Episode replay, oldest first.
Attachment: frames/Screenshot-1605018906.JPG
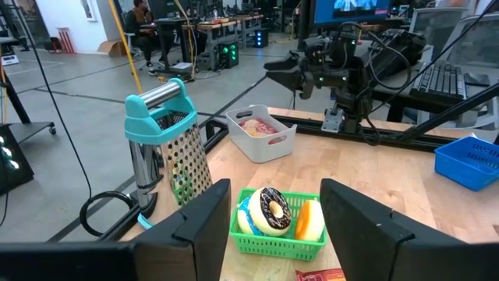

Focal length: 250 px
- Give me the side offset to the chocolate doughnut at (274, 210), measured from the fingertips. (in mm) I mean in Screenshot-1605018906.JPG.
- Right: 27 mm
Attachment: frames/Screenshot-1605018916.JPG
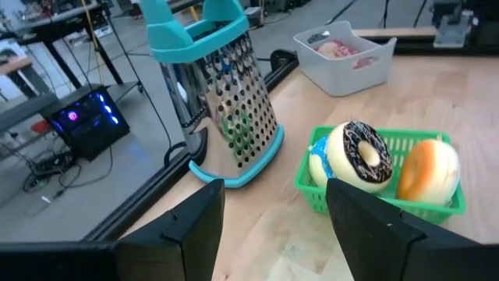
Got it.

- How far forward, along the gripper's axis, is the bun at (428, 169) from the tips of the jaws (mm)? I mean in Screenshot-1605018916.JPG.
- About 113 mm
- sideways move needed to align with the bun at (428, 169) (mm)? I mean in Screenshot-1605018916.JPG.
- Right: 154 mm
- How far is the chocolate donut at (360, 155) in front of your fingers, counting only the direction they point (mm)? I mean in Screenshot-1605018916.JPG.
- About 148 mm
